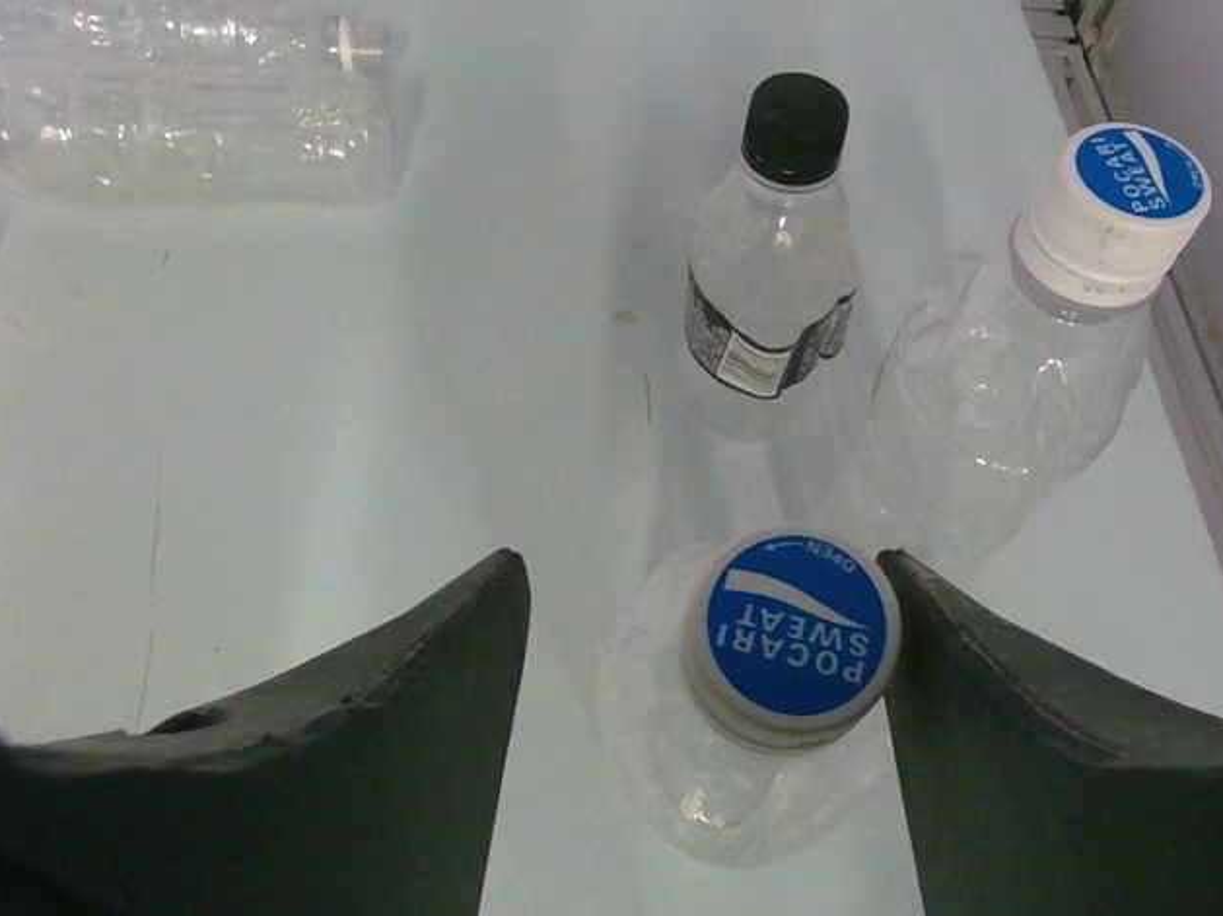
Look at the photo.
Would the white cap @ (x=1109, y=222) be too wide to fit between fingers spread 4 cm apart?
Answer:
No
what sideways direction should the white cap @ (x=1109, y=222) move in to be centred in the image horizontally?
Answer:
left
